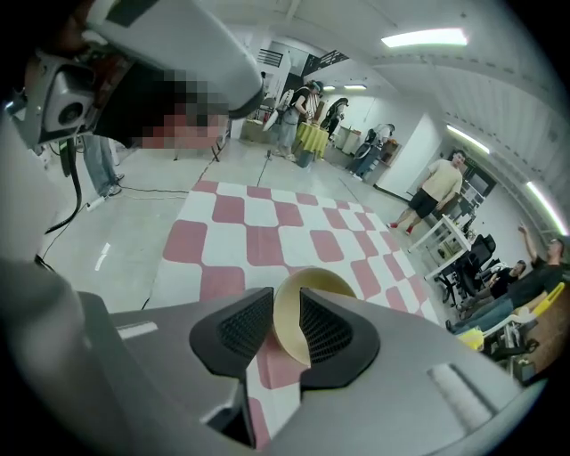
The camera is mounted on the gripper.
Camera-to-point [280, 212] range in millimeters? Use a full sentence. Relative to the camera, point [280, 212] sits at a depth of 319 mm.
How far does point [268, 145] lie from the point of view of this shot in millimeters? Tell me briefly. The depth of point [268, 145] is 2832 mm.
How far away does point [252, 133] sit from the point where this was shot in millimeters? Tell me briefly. The camera's distance to point [252, 133] comes out to 2676 mm.
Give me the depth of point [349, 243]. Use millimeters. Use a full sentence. From the look of it, point [349, 243] is 318 mm from the camera.
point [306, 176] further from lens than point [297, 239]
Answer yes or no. yes
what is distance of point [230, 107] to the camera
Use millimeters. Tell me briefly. Point [230, 107] sits 48 mm from the camera.
